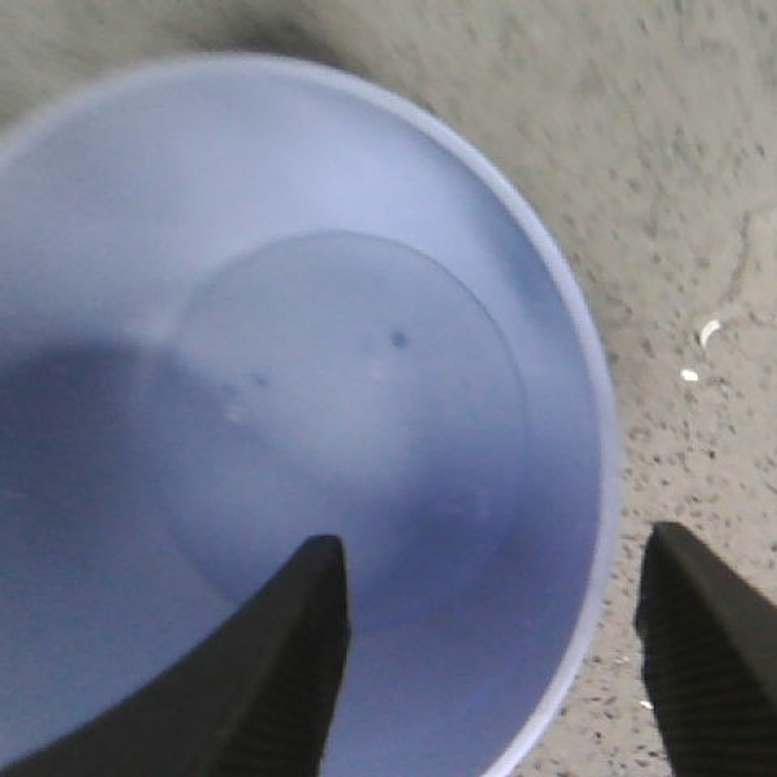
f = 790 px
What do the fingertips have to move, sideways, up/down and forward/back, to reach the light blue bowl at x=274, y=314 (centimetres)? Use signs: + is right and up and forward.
-5.8, +1.2, +10.3
